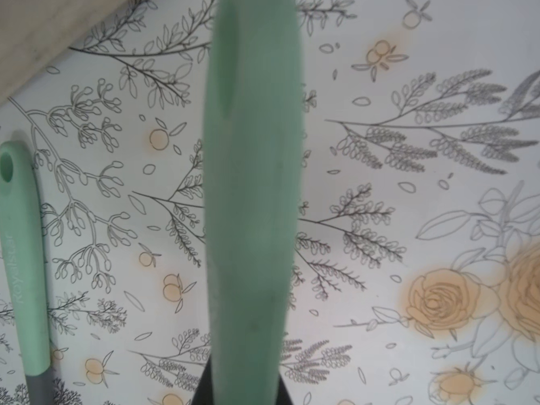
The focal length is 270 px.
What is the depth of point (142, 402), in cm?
15.1
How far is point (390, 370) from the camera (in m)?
0.125
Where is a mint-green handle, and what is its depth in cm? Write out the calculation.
Position in the image: (18, 209)
Edge pixels: (11, 141), (34, 375)
Apparent size = √((34 − 11)² + (375 − 141)²) = 235 px
True size ≈ 11.4 cm
Depth = focal length × true size / apparent size = 270 × 11.4 / 235 = 13.1 cm
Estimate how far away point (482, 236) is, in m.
0.109
